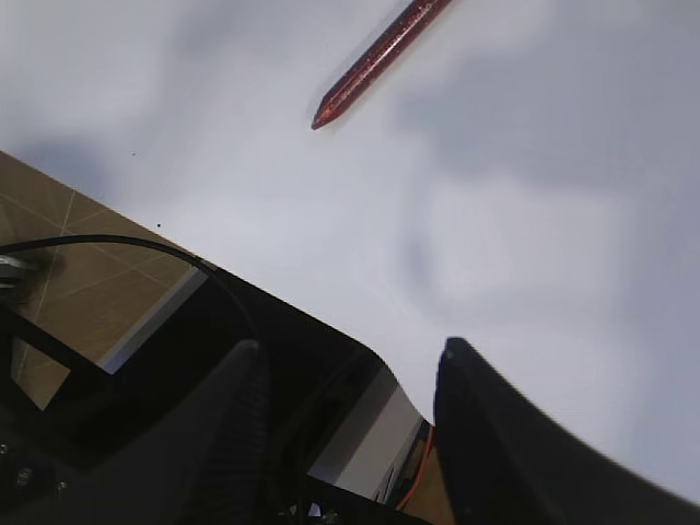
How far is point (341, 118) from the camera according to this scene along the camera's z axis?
308 mm

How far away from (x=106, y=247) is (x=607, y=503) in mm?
1363

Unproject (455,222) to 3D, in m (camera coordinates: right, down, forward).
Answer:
(0.057, -0.011, 0.298)

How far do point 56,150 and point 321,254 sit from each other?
0.20 meters

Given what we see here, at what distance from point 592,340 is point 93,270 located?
49.76 inches

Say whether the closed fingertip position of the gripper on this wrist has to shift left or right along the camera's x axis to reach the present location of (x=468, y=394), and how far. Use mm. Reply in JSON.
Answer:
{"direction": "right", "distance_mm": 21}

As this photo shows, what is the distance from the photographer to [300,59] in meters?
0.31

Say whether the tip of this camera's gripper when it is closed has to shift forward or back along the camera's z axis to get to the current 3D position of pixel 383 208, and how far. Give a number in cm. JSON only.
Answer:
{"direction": "forward", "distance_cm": 18.7}

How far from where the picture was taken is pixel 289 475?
488 mm

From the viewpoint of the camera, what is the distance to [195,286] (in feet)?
2.46

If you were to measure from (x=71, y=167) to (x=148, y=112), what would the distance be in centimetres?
7.1

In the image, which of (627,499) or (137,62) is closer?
(627,499)

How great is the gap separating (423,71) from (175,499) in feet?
0.87

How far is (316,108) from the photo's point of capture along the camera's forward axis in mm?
312

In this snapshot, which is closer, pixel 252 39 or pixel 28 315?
pixel 252 39

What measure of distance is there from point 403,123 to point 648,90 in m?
0.12

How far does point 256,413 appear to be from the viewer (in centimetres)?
10.8

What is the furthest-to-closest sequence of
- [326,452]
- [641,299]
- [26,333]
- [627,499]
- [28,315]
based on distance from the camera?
[28,315]
[326,452]
[26,333]
[641,299]
[627,499]

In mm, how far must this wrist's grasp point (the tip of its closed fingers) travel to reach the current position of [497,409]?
42

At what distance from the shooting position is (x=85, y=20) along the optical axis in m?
0.35

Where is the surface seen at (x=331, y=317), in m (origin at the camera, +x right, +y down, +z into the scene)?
(-0.012, 0.046, 0.326)

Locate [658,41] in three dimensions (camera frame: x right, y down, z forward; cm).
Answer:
(14.7, -9.6, 26.0)

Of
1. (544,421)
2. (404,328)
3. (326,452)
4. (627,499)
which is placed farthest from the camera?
(326,452)

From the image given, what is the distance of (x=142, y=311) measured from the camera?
4.211 ft

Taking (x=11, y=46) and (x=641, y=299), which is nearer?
(x=641, y=299)

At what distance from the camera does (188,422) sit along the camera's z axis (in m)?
0.08

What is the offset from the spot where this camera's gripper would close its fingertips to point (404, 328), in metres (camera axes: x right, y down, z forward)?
(0.031, 0.025, 0.193)
